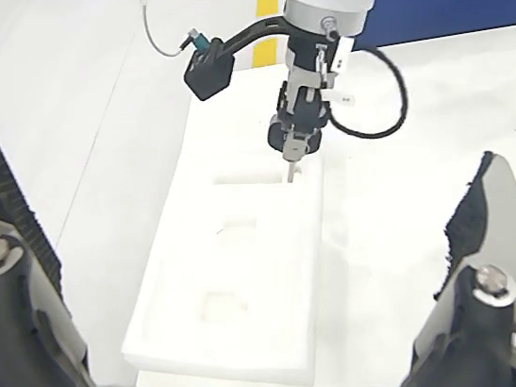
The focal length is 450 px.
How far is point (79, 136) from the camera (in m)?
1.792
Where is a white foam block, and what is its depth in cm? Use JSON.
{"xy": [230, 270], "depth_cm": 51.8}
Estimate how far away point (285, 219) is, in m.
0.545
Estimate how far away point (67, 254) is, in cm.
142.2
